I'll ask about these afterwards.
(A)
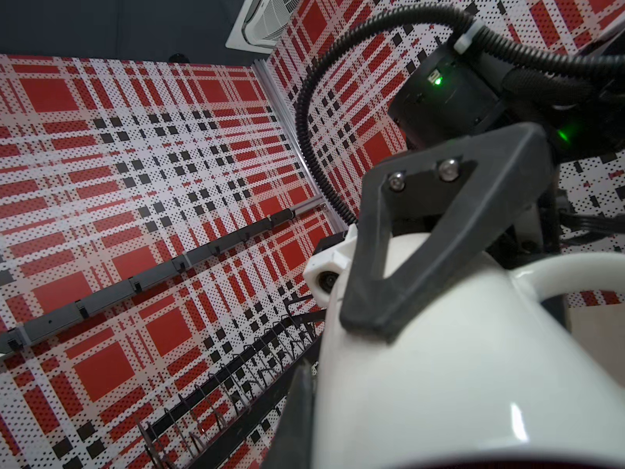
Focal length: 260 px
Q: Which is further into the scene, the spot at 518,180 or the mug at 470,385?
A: The spot at 518,180
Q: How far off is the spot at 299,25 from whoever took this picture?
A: Roughly 76 cm
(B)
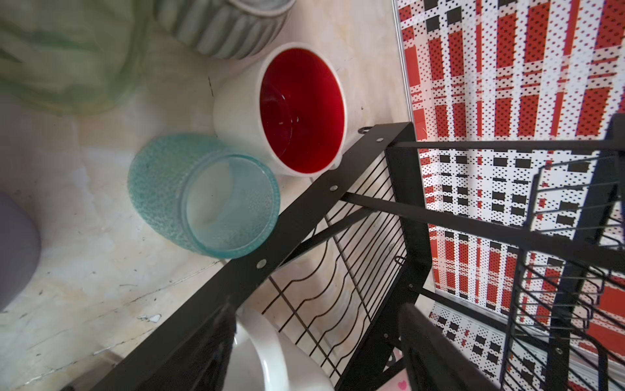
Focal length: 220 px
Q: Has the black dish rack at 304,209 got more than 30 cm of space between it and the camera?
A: Nope
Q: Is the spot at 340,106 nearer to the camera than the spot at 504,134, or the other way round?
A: The spot at 340,106
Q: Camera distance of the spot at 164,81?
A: Roughly 16 cm
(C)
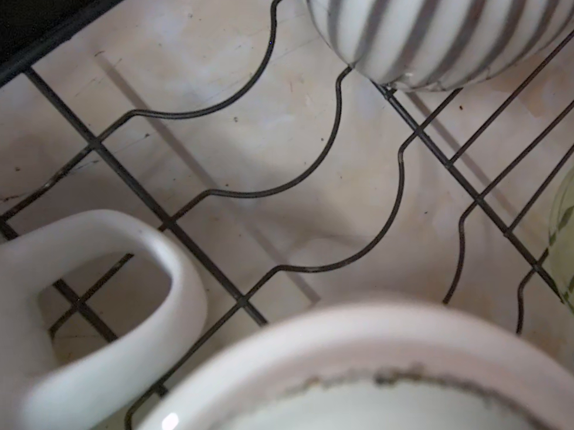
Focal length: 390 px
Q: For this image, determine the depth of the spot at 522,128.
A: Roughly 15 cm
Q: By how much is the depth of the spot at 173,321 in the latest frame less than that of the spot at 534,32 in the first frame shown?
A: 35 cm
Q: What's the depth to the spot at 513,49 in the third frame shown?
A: Roughly 10 cm
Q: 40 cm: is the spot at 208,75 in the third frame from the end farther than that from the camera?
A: Yep
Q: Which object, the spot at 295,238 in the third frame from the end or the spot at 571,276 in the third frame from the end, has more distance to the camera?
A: The spot at 295,238 in the third frame from the end
